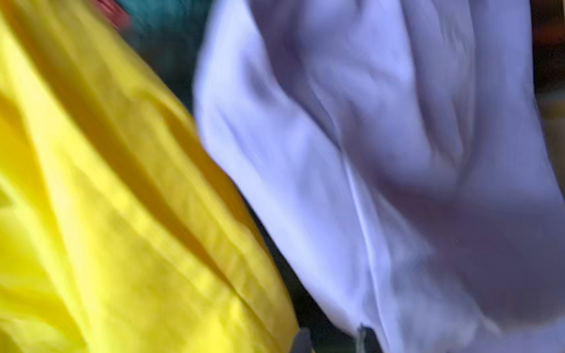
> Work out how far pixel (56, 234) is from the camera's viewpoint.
Around 15.2 cm.
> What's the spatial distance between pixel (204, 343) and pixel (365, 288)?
Close to 6.6 cm.
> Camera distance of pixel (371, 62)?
Maybe 16.0 cm.
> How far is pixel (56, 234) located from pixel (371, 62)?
I'd say 14.6 cm.
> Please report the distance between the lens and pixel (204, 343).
The depth is 14.8 cm.
